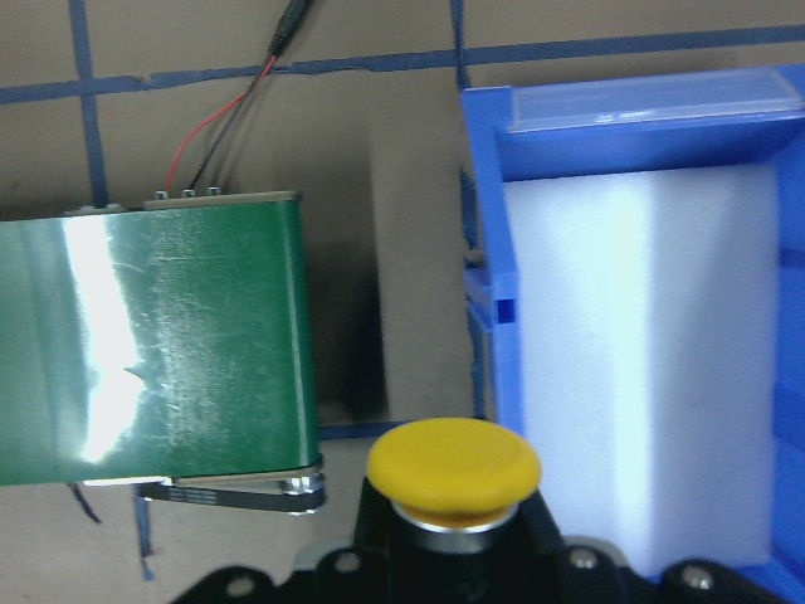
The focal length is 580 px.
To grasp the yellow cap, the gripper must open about four centimetres.
